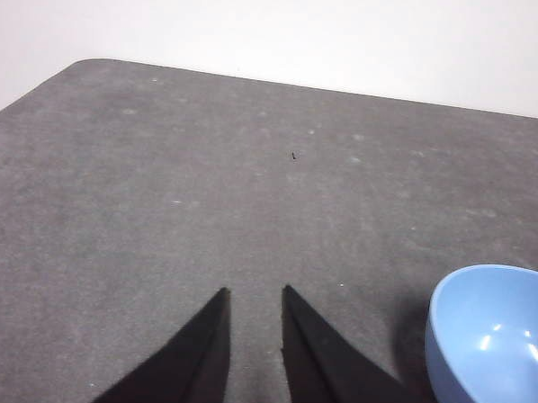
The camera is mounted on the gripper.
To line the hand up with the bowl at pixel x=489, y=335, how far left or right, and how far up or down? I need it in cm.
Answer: Right by 14.8 cm, down by 10.2 cm.
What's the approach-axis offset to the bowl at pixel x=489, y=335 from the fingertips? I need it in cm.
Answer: 11.1 cm.
